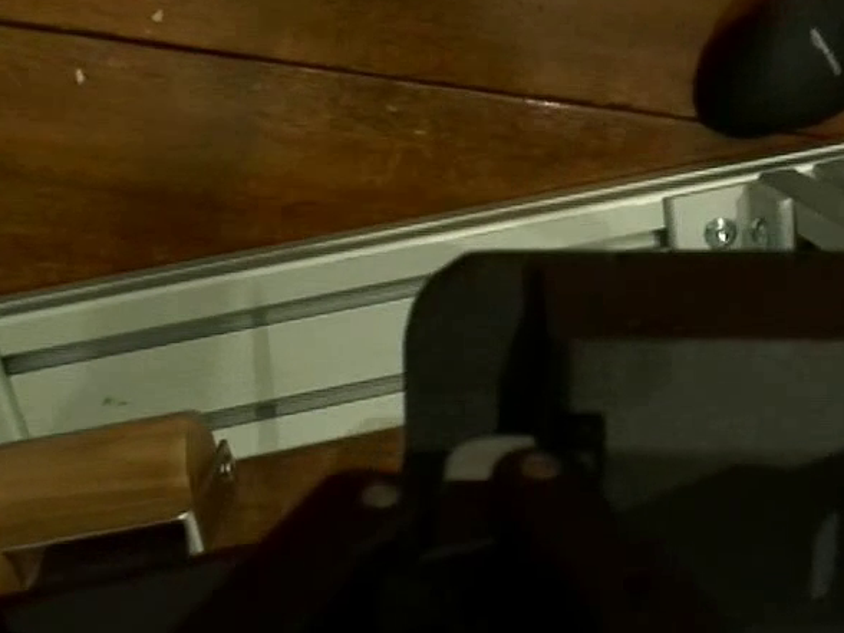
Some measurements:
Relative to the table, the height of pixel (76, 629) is 11 inches.
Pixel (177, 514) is 7 inches above the table.
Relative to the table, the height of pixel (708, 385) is 13 inches.
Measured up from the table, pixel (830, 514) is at 13 inches.
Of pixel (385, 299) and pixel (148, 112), pixel (385, 299) is higher.
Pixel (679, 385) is 13 inches above the table.
